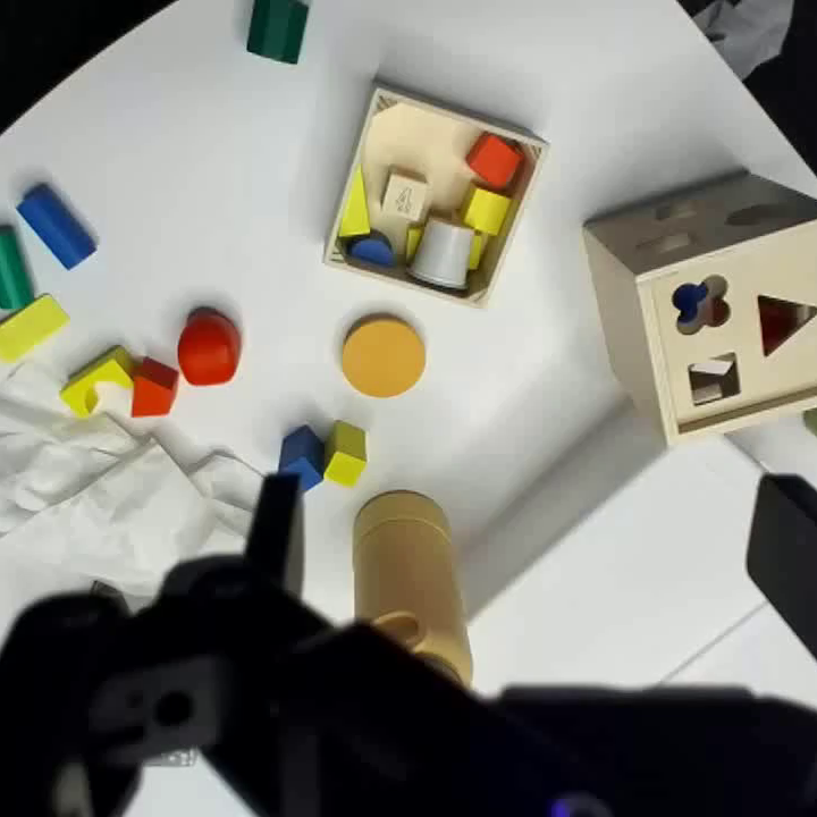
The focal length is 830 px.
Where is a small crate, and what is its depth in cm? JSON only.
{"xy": [716, 262], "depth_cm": 56.5}
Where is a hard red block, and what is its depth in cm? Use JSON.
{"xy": [157, 378], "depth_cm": 70.3}
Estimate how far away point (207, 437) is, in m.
0.76
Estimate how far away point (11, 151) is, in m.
0.64
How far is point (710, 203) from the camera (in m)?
0.64
